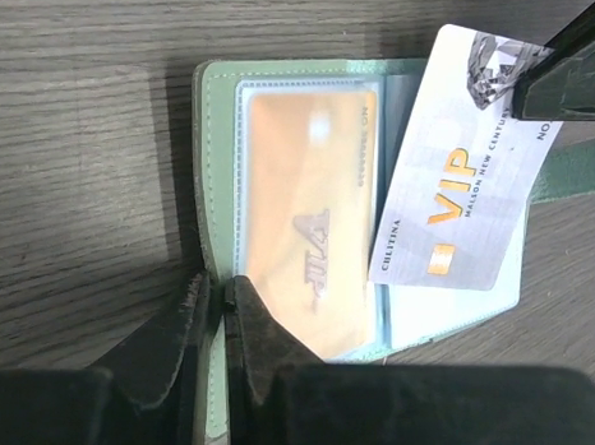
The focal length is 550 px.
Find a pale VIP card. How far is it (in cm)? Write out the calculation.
Pixel: (473, 152)
Endpoints: (435, 286), (509, 39)
Size in the image = sqrt((509 - 435)^2 + (286 - 39)^2) = 258 px
True size: about 8.2 cm
Distance = focal length * true size / size in the image = 550 * 8.2 / 258 = 17.5 cm
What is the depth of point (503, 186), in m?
0.184
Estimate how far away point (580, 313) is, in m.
0.293
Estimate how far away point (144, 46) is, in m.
0.133
